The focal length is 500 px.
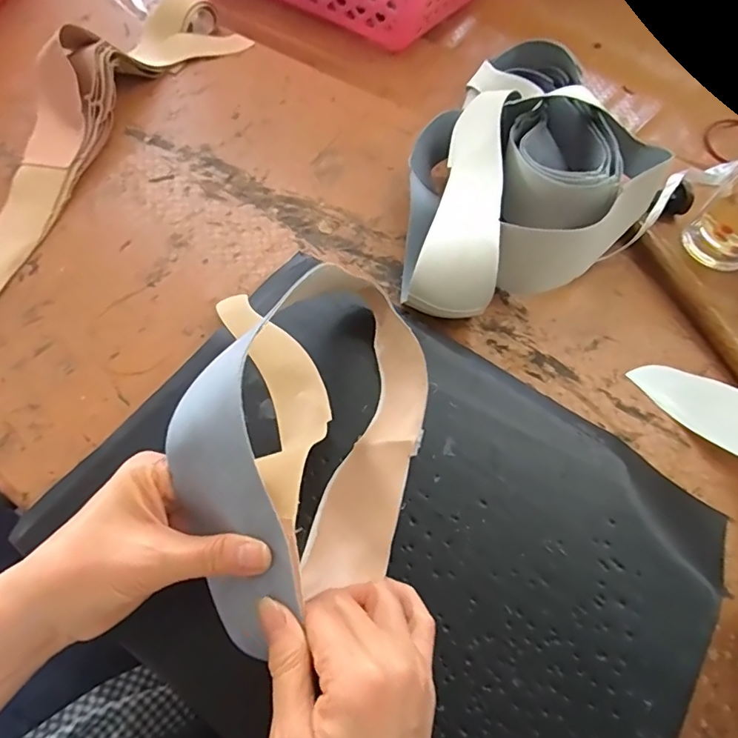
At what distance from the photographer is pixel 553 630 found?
0.328 meters

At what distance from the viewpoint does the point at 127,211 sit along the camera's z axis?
1.600 feet

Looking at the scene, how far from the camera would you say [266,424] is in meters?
0.383

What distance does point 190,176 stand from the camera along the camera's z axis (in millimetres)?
512

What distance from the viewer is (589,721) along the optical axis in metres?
0.302

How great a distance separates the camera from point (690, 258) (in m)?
0.511

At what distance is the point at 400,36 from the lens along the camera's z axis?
61.1 cm

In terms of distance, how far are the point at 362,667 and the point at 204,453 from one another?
12.6 centimetres

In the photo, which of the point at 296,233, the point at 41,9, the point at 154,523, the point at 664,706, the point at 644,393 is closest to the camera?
the point at 154,523

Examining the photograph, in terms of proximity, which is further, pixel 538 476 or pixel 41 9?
pixel 41 9

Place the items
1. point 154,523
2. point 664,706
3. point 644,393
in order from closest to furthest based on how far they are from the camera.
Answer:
1. point 154,523
2. point 664,706
3. point 644,393

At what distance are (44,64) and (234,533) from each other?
538mm

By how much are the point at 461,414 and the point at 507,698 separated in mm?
187

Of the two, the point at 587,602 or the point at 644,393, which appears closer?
the point at 587,602

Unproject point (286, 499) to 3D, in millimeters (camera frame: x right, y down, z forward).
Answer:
(-45, 72, 274)

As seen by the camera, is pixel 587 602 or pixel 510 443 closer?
pixel 587 602

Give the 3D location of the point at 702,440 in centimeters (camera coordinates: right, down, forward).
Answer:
(28.1, 6.0, 42.0)

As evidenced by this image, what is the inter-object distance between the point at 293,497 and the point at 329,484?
8.4 centimetres

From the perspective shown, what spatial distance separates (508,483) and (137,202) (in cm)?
43.4

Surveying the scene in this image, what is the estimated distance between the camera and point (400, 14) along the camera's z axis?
58.0 cm

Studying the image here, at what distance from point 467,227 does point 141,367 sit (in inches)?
11.80

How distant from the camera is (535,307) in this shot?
0.467 metres

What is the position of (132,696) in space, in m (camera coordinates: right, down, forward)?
(-0.177, 0.245, 0.372)
